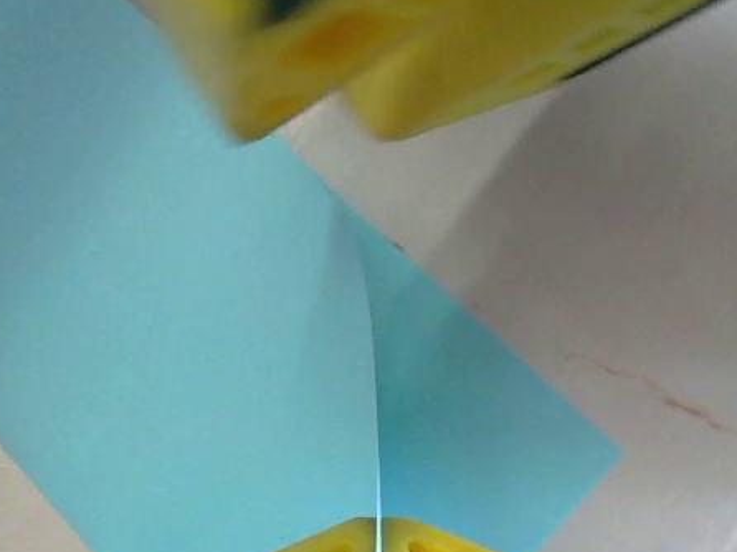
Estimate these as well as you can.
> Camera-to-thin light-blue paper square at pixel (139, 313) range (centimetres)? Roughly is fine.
16 centimetres.
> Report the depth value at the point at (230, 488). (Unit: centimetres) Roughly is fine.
15 centimetres.
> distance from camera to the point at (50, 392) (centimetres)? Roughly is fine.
15 centimetres.
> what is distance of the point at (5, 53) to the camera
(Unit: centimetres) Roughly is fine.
18 centimetres.
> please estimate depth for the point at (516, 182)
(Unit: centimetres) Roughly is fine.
16 centimetres.
